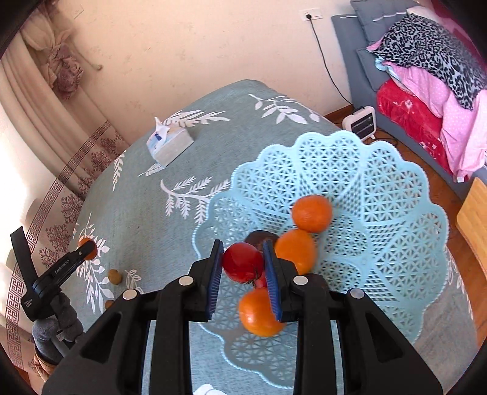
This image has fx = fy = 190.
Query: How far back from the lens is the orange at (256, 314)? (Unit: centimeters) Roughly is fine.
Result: 11 centimeters
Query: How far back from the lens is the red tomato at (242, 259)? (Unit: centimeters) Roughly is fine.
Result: 11 centimeters
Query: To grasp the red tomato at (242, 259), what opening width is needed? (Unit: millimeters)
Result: 25 millimeters
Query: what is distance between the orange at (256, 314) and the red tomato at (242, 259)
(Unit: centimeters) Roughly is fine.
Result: 4 centimeters
